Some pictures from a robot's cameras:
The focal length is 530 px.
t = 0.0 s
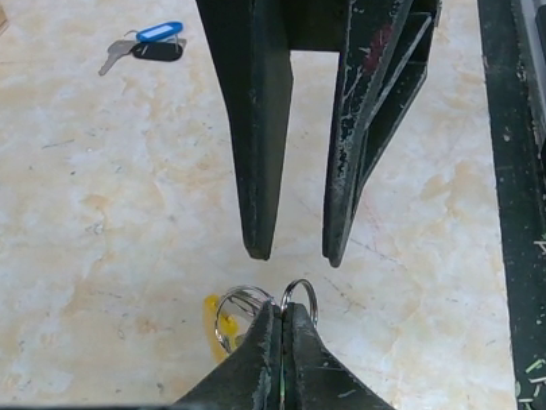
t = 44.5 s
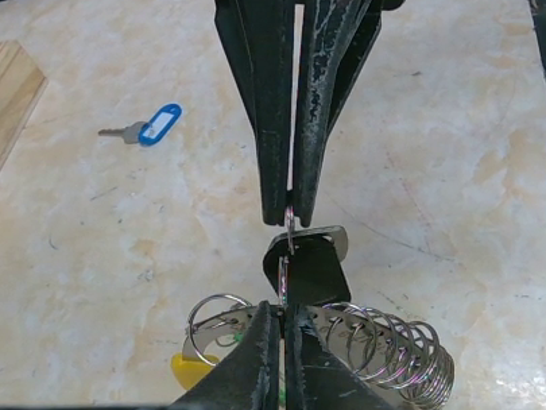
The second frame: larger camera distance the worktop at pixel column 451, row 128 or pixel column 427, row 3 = pixel column 427, row 3
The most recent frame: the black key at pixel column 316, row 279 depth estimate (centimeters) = 15.5
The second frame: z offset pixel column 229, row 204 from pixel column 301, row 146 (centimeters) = 24.7
